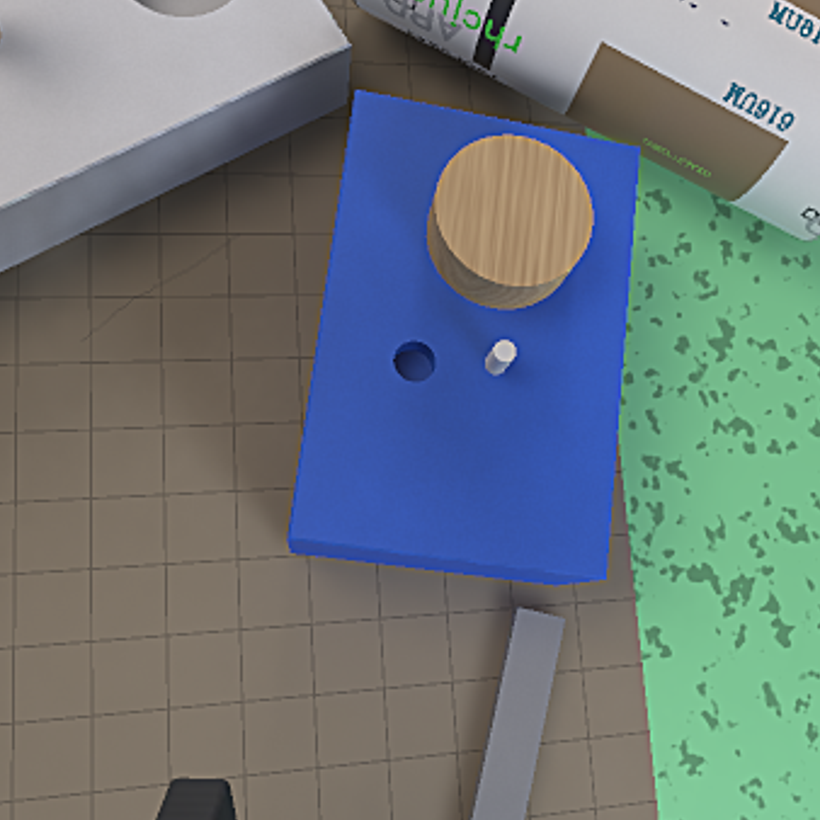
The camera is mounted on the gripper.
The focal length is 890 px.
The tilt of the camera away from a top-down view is 14 degrees.
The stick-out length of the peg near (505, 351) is 9 mm.
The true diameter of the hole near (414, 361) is 8 mm.
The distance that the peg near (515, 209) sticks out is 13 mm.
